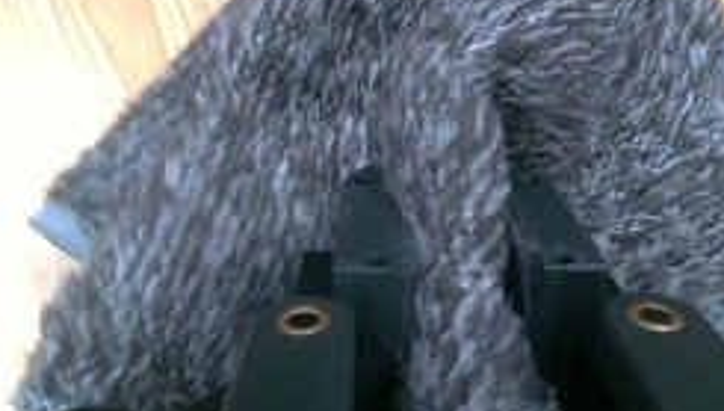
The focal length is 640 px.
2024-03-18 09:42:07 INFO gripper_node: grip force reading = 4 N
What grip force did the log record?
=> 4 N
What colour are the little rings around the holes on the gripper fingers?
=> Brassy gold
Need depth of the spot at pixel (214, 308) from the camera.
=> 3.4 inches
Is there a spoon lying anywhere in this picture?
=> No, there is no spoon in view.
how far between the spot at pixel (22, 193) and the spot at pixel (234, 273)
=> 2.2 inches
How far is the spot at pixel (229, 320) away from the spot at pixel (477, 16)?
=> 2.1 inches
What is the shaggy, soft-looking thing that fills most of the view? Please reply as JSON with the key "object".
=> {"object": "fuzzy cloth"}
